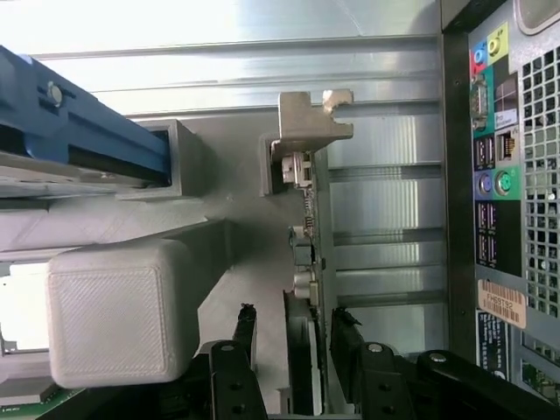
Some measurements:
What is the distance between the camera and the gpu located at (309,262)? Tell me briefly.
It's about 13.8 cm away.

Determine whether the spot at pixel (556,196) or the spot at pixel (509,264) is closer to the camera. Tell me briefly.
The spot at pixel (556,196), it seems.

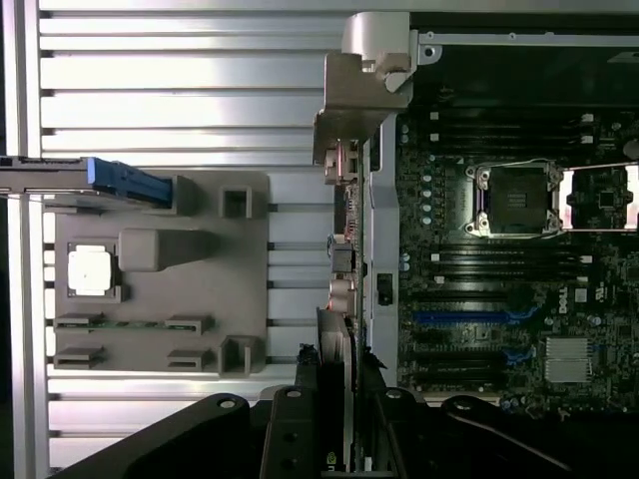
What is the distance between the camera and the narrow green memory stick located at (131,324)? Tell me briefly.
It's about 38.9 cm away.

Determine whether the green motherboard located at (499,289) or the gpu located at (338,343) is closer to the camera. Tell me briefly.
The gpu, it seems.

